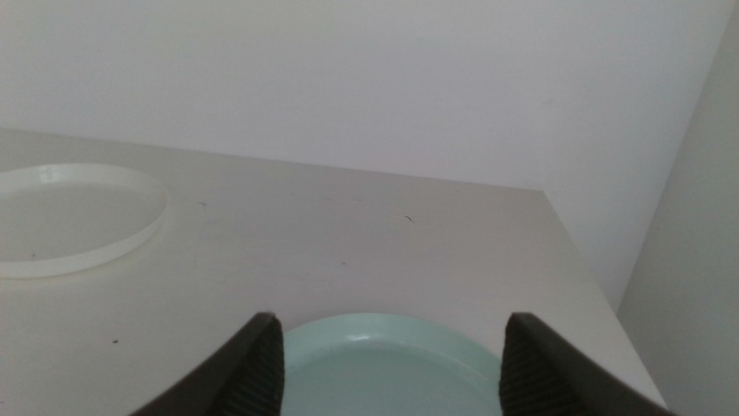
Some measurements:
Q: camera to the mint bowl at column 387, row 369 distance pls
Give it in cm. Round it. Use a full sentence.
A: The image puts the mint bowl at column 387, row 369 at a depth of 34 centimetres.
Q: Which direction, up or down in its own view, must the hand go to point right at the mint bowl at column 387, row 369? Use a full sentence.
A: As shown by the wrist cam, the gripper reaches the mint bowl at column 387, row 369 in aim by moving down.
